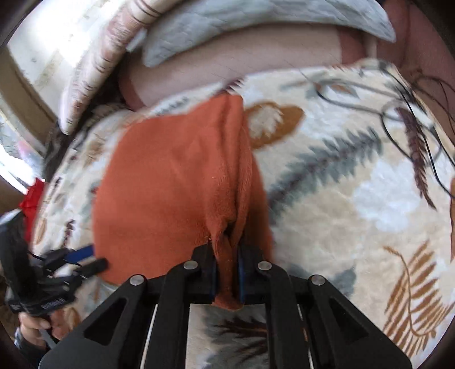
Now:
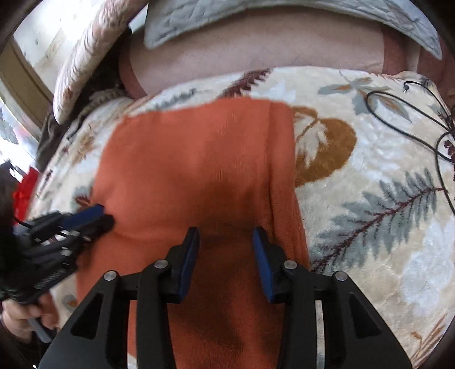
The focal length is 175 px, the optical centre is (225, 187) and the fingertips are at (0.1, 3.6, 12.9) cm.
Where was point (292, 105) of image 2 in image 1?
[258, 101]
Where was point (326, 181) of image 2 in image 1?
[281, 144]
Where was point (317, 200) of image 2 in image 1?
[275, 156]
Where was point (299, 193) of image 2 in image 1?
[262, 154]
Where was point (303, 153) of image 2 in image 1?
[266, 131]
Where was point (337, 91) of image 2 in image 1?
[294, 86]
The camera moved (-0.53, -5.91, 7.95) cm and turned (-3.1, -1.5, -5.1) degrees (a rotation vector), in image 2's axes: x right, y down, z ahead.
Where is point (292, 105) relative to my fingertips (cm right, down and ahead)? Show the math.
Match in image 1: (258, 101)
Lens distortion: too large to triangulate
Estimated depth ≈ 20.5 cm
Right of the camera ≈ 9.0 cm
Down from the camera ≈ -11.1 cm
Offset = (right, down, depth) − fingertips = (9.0, -11.1, 20.5) − (0.1, 3.6, 12.9) = (8.9, -14.7, 7.6) cm
If I closed now, would that point be between the fingertips? no
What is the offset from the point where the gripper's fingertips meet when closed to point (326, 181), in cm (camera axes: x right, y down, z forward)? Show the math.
Match in image 1: (281, 144)
Lens distortion: significant, but it mostly cancels in the depth
Without the rotation = (281, 144) rotated by (3.1, 1.5, 5.1) degrees = (291, 139)
Disparity in y = 139 − 181 = -42 px
Pixels from centre = 139 − 187 = -48 px
Depth = (focal length × move down − pixels from centre × move ahead) ÷ disparity = (175 × (-5.91) − (-48) × 7.95) ÷ (-42) = (-1034.25 − (-381.6)) ÷ (-42) = -652.65 ÷ (-42) = 15.5 cm
Right of the camera ≈ 10.1 cm
Down from the camera ≈ -0.6 cm
Offset = (right, down, depth) − fingertips = (10.1, -0.6, 15.5) − (0.1, 3.6, 12.9) = (10.0, -4.2, 2.6) cm
If I closed now, would that point be between the fingertips? no
